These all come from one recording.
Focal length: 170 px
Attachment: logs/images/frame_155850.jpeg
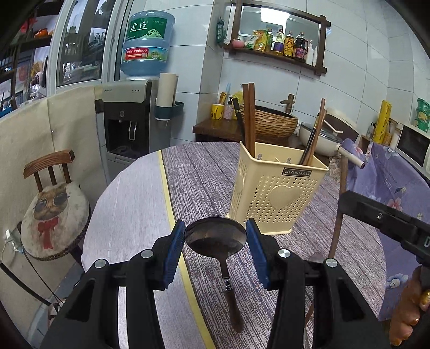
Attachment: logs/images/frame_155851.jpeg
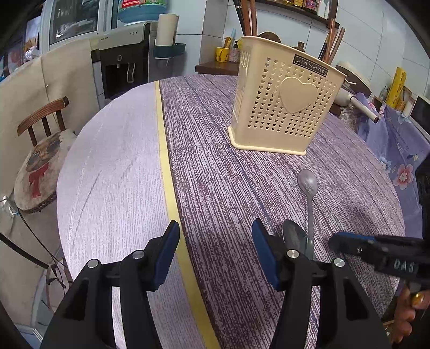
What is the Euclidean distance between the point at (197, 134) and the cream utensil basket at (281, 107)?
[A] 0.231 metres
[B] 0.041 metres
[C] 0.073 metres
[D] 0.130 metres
D

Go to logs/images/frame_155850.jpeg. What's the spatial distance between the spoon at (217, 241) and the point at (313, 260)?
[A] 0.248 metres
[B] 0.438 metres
A

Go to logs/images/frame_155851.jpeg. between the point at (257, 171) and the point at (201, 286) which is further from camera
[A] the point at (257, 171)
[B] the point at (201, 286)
A

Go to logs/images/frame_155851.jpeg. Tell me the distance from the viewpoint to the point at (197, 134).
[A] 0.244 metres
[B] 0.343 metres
A

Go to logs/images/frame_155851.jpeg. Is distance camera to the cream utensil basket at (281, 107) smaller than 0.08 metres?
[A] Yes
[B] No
B

